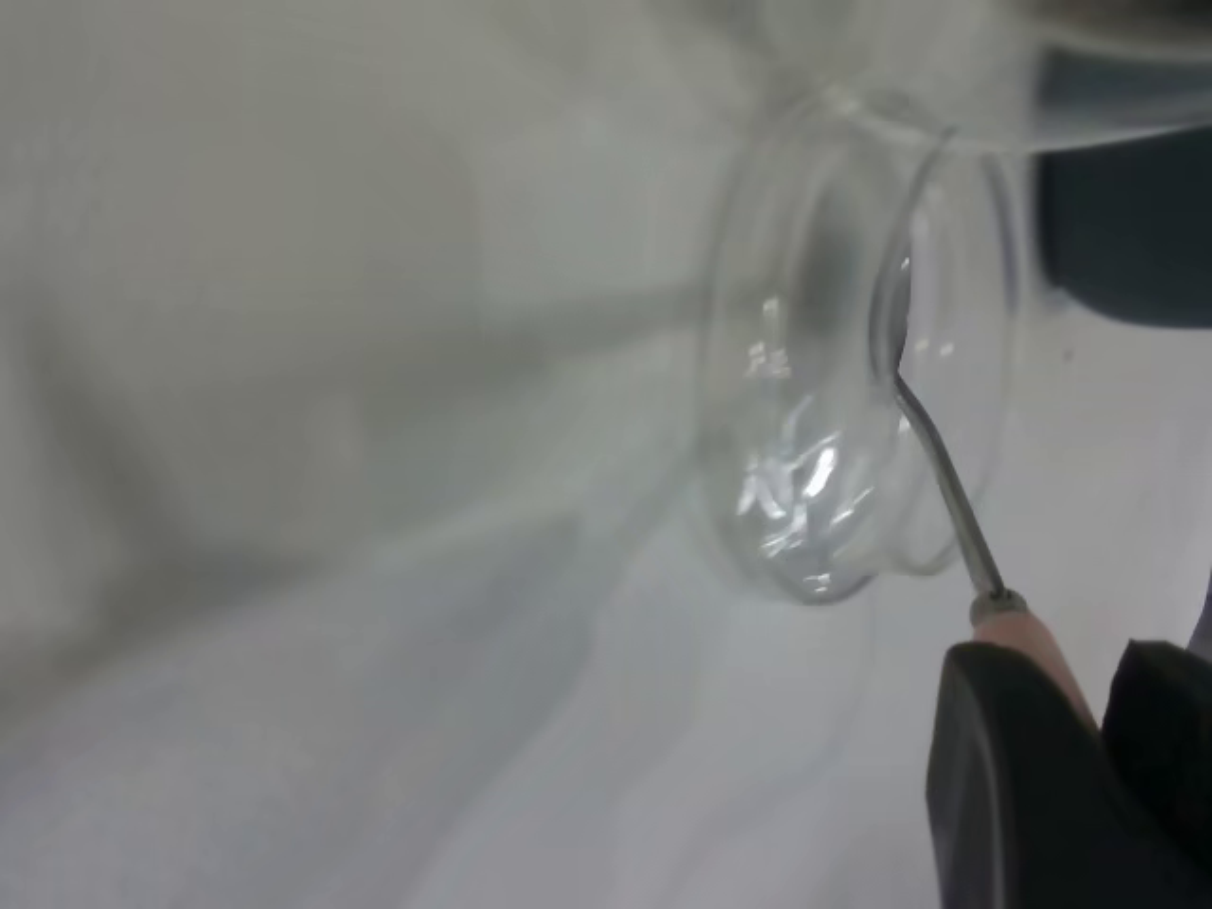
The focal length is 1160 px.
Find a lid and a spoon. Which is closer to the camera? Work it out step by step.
Lid: pixel (834, 358), depth ≈ 21.8 cm
Spoon: pixel (938, 464), depth ≈ 27.8 cm
Comparison: 21.8 < 27.8
Answer: lid
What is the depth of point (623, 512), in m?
0.169
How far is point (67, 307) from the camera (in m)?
0.095
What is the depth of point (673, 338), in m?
0.171
